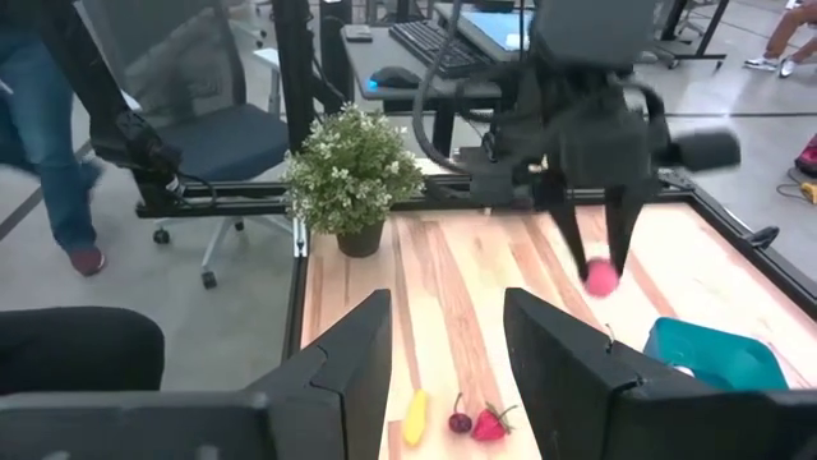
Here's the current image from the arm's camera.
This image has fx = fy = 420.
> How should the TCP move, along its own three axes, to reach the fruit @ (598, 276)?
13.9 cm to the right, 9.3 cm down and 20.0 cm forward
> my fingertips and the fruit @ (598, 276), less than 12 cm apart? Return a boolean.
False
